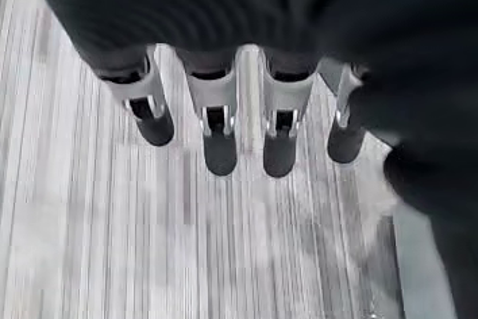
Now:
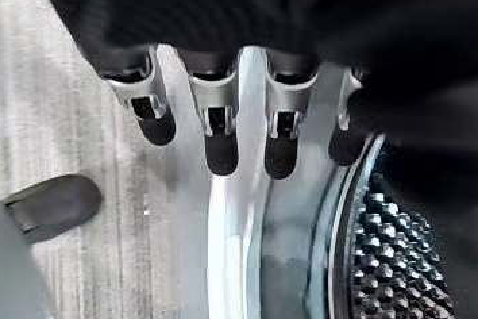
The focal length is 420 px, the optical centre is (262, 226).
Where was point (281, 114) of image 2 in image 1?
on the gripper
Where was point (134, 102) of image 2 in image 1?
on the gripper
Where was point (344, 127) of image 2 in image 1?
on the gripper
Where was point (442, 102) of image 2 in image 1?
on the gripper
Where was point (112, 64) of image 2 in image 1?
on the gripper
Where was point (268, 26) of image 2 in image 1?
on the gripper
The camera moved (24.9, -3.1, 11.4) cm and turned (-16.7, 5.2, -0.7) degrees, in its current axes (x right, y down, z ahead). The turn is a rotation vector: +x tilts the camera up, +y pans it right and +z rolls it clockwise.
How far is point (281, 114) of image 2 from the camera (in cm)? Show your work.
In image 1: it moves with the camera, so can't triangulate
Depth by eye ≈ 15.8 cm
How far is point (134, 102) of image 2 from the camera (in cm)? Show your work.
In image 1: it moves with the camera, so can't triangulate
Depth by eye ≈ 14.1 cm
